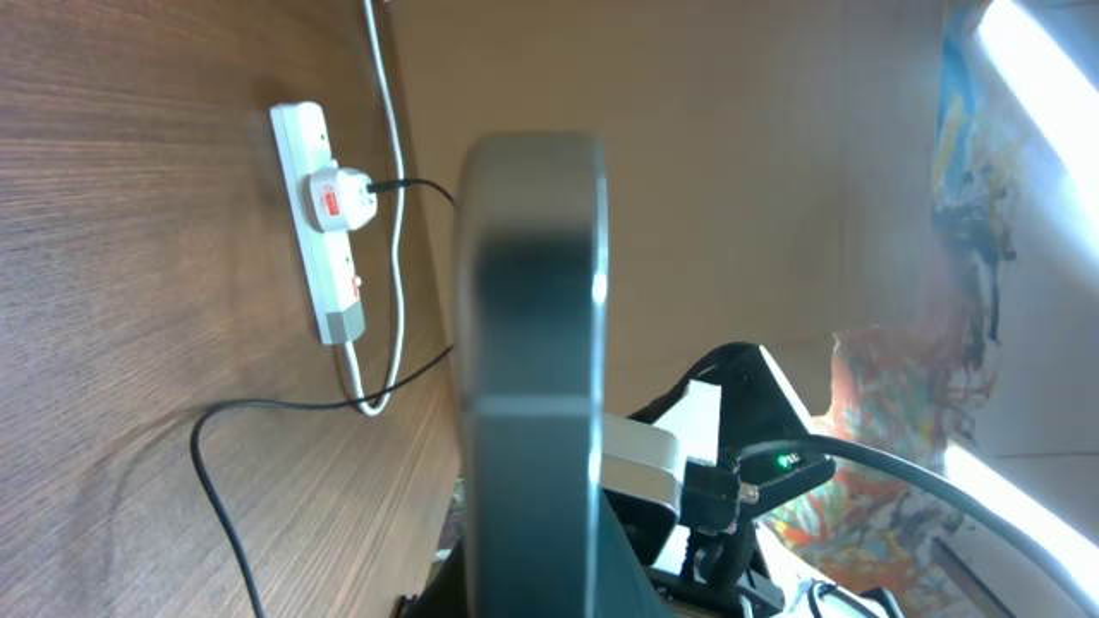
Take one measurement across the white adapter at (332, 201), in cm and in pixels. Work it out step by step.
Real size ≈ 20.1 cm
Endpoints: (310, 102), (362, 333)
Apparent size = √((362 − 310)² + (333 − 102)²) = 237 px
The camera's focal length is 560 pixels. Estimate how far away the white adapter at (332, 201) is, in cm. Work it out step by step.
Distance = focal length × real size ÷ apparent size = 560 × 20.1 ÷ 237 = 47.5 cm
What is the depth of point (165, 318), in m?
0.304
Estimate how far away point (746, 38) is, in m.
0.775
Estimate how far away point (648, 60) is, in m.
0.780
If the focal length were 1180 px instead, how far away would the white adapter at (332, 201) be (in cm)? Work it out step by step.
Distance = focal length × real size ÷ apparent size = 1180 × 20.1 ÷ 237 = 100.1 cm
